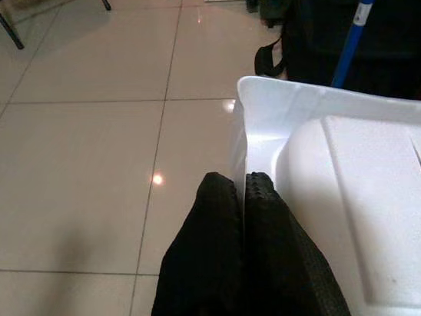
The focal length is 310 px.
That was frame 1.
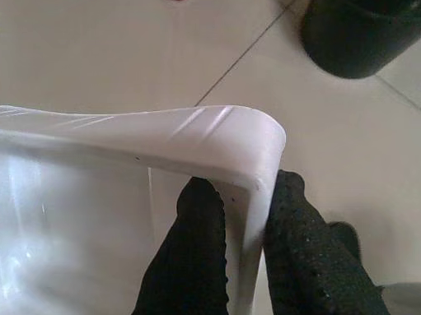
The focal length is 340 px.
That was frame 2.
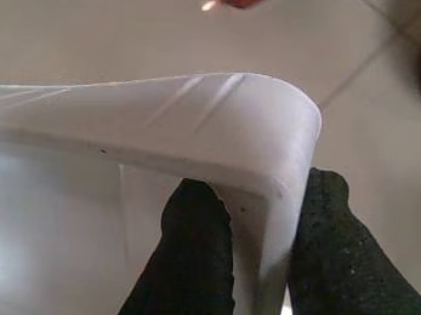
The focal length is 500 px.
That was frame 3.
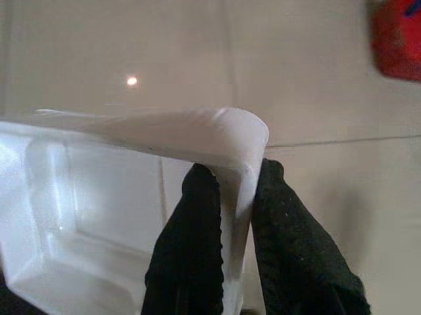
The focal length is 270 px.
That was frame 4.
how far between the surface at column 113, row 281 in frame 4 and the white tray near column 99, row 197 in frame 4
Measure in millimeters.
62
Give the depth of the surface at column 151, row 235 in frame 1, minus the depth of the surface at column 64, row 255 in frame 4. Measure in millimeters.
510
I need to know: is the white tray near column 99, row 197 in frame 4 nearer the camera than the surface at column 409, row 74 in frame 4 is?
Yes
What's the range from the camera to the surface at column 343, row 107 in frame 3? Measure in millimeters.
624
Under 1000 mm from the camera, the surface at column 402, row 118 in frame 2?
Yes
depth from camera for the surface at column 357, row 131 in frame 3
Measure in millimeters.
617
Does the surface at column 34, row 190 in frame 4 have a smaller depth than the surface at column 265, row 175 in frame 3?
No
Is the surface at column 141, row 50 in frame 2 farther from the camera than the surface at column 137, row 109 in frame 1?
No
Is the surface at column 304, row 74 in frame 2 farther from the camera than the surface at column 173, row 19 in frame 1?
No
